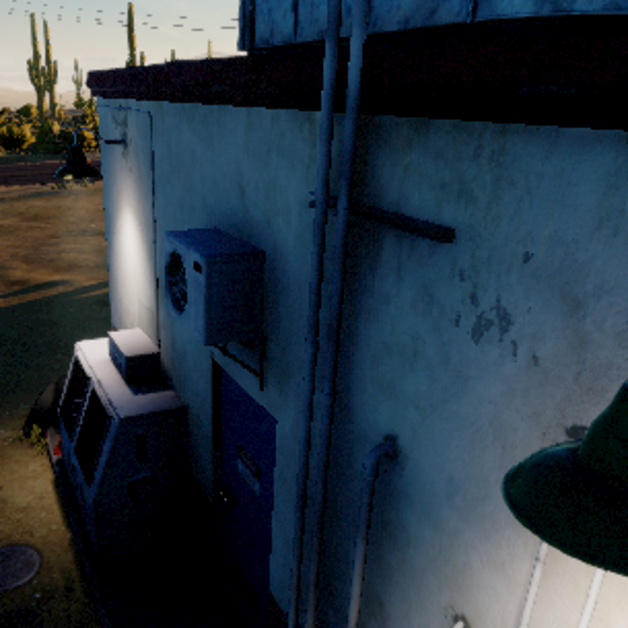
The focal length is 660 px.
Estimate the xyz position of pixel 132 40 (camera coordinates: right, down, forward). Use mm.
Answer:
(-16795, -24660, 61116)

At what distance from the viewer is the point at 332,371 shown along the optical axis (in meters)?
3.24

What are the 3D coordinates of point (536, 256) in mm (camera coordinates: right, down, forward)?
(681, -167, 2276)

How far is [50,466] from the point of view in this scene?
24.5 feet

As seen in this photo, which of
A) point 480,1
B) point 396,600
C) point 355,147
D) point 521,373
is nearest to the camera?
point 521,373

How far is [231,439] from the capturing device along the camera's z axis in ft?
16.6

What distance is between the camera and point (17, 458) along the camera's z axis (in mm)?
7596

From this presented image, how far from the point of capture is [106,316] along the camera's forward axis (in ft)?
43.0

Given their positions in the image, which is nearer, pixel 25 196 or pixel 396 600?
pixel 396 600

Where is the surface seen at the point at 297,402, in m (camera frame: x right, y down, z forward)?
(-0.11, 0.52, 3.84)

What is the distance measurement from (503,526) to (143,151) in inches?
189

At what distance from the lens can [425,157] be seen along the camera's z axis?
270cm

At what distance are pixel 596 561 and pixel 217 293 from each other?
112 inches

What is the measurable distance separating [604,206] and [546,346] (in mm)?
456

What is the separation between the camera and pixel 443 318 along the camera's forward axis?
2.68m

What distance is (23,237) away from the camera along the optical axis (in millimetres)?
19553

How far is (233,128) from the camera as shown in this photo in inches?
167

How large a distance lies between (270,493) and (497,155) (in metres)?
2.89

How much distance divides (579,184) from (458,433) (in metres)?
1.01

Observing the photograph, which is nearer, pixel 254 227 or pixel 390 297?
pixel 390 297

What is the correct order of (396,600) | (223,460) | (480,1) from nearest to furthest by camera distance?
(396,600)
(480,1)
(223,460)

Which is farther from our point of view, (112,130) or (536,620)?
(112,130)

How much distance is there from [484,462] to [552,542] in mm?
1240
